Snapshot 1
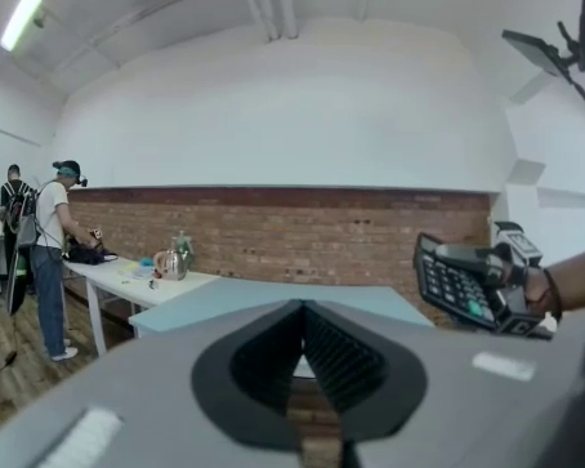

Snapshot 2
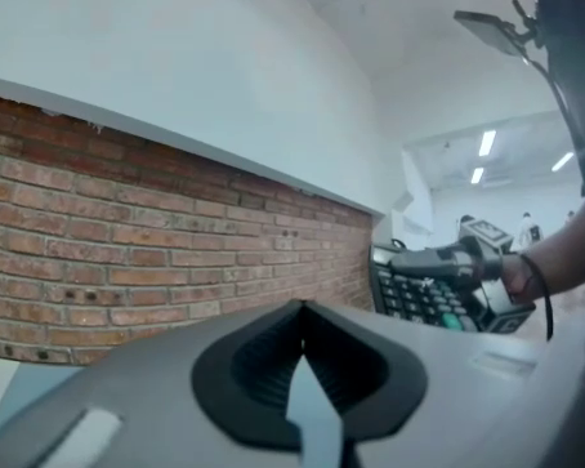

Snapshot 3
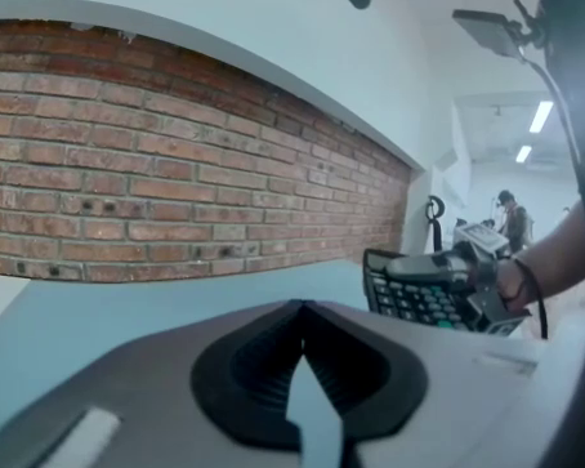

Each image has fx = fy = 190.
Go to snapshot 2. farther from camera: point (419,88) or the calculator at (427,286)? Point (419,88)
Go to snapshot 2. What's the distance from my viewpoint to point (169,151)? 53.2 cm
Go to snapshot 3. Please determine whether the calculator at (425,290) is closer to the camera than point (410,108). Yes
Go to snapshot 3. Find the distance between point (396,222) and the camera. 141.8 cm
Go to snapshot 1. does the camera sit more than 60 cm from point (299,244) Yes
